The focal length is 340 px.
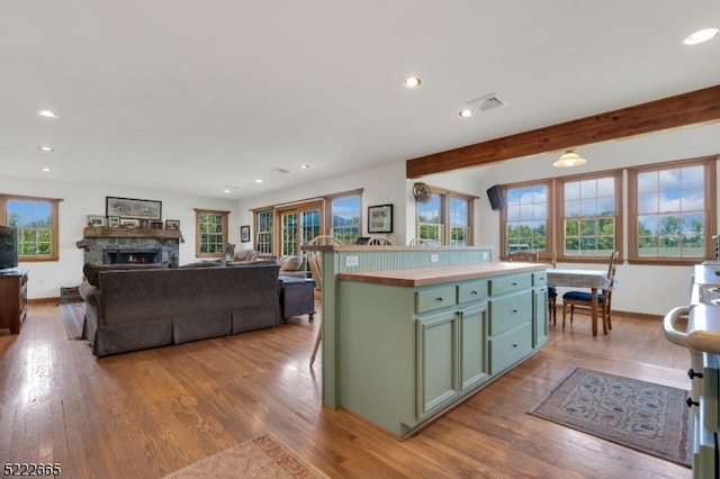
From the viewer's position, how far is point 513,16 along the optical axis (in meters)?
2.03

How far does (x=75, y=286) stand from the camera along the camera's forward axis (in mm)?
7020

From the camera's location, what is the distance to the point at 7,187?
6.50 metres

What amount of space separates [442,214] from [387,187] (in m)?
1.31

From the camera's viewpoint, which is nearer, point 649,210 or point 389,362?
point 389,362

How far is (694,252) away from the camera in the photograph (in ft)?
15.8

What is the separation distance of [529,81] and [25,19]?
349 centimetres

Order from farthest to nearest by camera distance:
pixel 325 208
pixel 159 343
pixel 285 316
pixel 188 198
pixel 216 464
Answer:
pixel 188 198
pixel 325 208
pixel 285 316
pixel 159 343
pixel 216 464

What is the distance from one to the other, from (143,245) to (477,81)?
781 cm

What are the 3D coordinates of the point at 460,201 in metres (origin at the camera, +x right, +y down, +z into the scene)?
(2.04, -0.76, 6.93)

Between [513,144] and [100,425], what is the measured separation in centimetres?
474

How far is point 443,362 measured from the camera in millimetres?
2133

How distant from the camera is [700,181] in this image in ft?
15.7

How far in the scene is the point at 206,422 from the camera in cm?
212

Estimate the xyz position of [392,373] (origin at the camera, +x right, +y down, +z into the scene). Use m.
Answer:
(0.19, 0.79, 2.02)

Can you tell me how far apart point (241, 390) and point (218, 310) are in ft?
5.63

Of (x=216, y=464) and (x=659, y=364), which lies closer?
(x=216, y=464)

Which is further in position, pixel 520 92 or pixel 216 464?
pixel 520 92

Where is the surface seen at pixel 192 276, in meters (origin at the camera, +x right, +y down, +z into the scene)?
(-1.90, 0.42, 3.89)

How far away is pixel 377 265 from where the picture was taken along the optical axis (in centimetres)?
253

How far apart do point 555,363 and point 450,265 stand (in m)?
1.32

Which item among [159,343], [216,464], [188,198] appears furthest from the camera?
[188,198]

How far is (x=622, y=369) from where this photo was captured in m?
3.02
